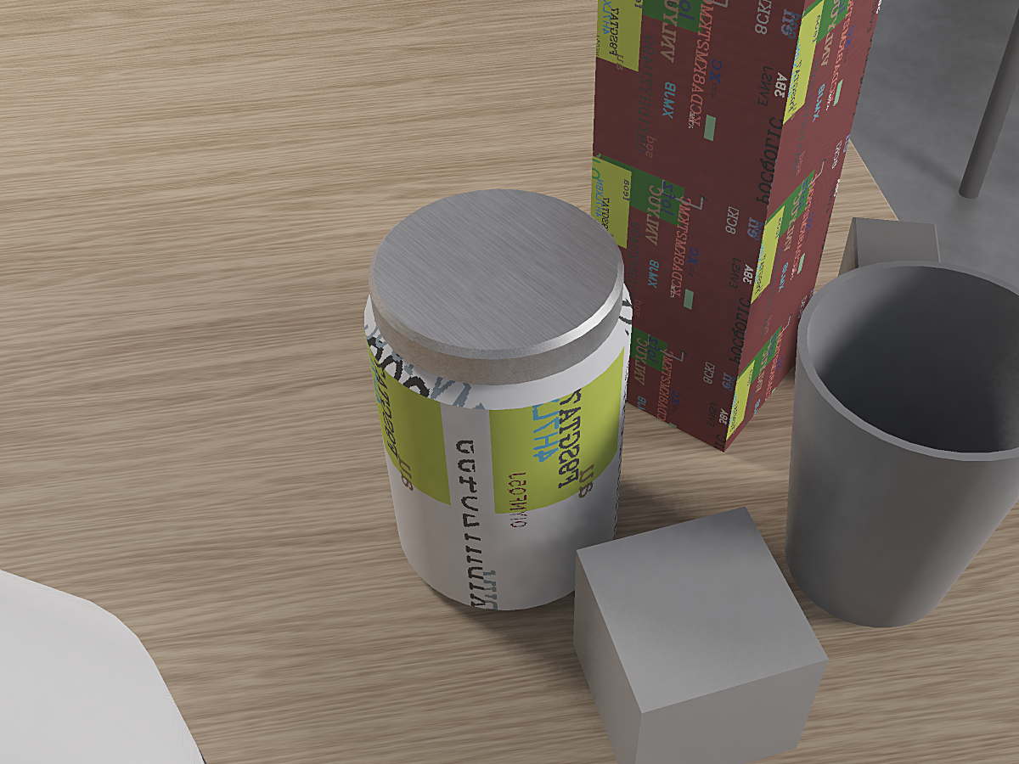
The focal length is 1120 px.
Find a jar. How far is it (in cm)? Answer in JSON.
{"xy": [500, 390], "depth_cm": 33.4}
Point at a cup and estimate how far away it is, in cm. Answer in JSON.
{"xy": [917, 387], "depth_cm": 41.1}
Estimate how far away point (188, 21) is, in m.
0.73
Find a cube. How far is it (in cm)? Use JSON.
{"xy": [695, 644], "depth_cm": 34.3}
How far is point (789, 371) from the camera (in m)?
0.50
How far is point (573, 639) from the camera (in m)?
0.41
